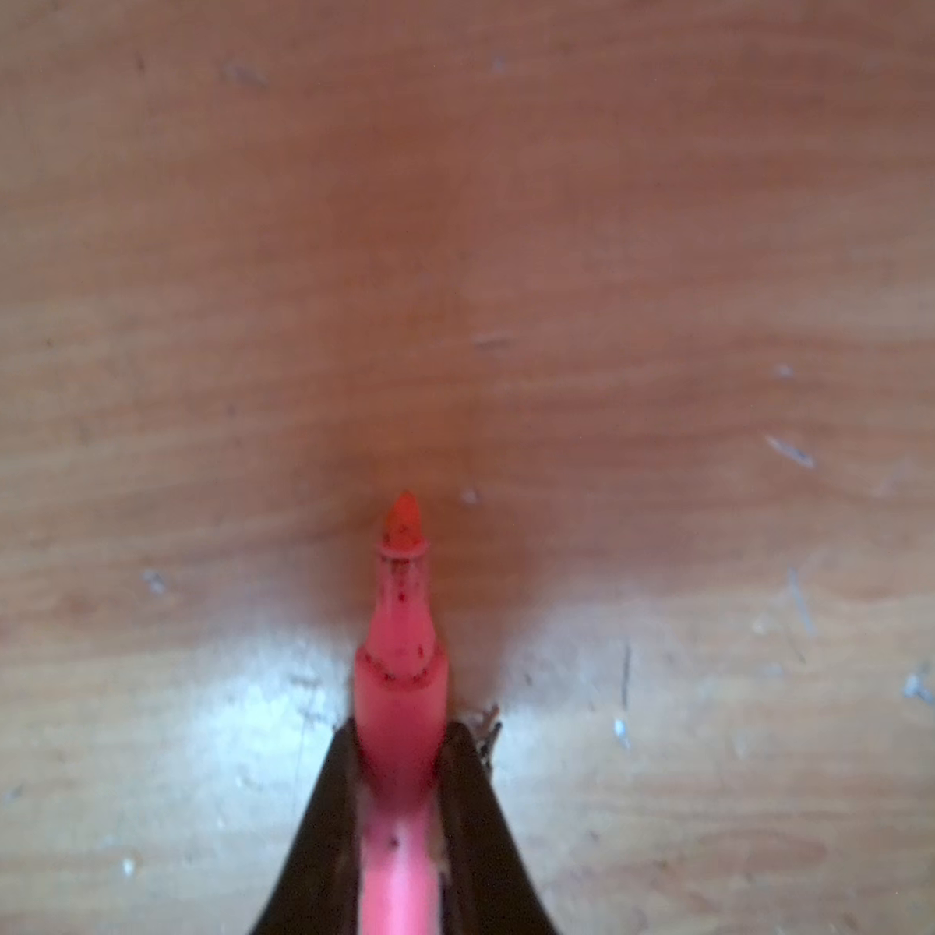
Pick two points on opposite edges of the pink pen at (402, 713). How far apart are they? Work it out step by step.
Physical size ≈ 1.4 cm
Opposite edges: (354, 712), (444, 715)
Size in the image = √((444 − 354)² + (715 − 712)²) = 90 px
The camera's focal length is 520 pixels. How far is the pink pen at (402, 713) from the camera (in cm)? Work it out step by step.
Distance from the camera = focal length × physical size ÷ size in the image = 520 × 1.4 ÷ 90 = 8.1 cm
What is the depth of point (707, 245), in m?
0.076
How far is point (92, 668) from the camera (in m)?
0.100
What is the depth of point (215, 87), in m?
0.073
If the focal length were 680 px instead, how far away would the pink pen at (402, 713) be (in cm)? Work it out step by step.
Distance from the camera = focal length × physical size ÷ size in the image = 680 × 1.4 ÷ 90 = 10.6 cm
